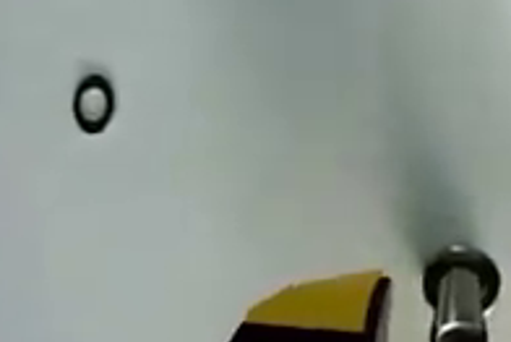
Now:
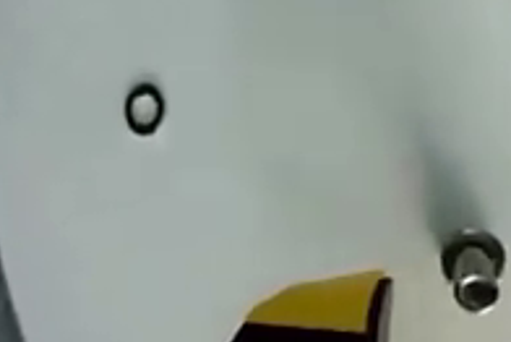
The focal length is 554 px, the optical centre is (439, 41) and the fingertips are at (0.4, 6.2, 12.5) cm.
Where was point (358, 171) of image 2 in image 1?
[330, 171]
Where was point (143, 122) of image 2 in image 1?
[92, 118]
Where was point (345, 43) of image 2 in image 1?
[316, 25]
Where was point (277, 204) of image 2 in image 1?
[241, 210]
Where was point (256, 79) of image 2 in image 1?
[217, 68]
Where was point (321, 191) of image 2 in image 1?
[290, 195]
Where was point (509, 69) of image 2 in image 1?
[505, 52]
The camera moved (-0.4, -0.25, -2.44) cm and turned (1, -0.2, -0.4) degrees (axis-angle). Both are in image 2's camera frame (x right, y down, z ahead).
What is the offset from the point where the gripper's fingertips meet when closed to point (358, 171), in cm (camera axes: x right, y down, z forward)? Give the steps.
In image 1: (330, 171)
Lens distortion: small
With the camera's turn undone = (330, 171) rotated by (-1, 0.2, 0.4) degrees = (331, 180)
Disparity in x = 331 - 358 = -27 px
Pixels from centre = 331 - 439 = -108 px
Depth = (focal length × move right - pixels from centre × move ahead) / disparity = (554 × (-0.4) - (-108) × (-2.44)) / (-27) = (-221.6 - 263.52) / (-27) = -485.12 / (-27) = 18.0 cm
Right of the camera = (x - centre x) × depth / focal length = (358 - 439) × 18.0 / 554 = -2.6 cm
Down from the camera = (y - centre y) × depth / focal length = (171 - 41) × 18.0 / 554 = 4.2 cm
Offset = (right, down, depth) - fingertips = (-2.6, 4.2, 18.0) - (0.4, 6.2, 12.5) = (-3.0, -2.0, 5.5) cm
If I closed now, would that point be between the fingertips? no
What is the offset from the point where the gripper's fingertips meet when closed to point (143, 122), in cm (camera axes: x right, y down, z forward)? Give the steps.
In image 1: (92, 118)
Lens distortion: too large to triangulate
Estimated depth ≈ 18.2 cm
Right of the camera ≈ -10.9 cm
Down from the camera ≈ 3.0 cm
Offset = (right, down, depth) - fingertips = (-10.9, 3.0, 18.2) - (0.4, 6.2, 12.5) = (-11.3, -3.2, 5.7) cm
If I closed now, would that point be between the fingertips? no
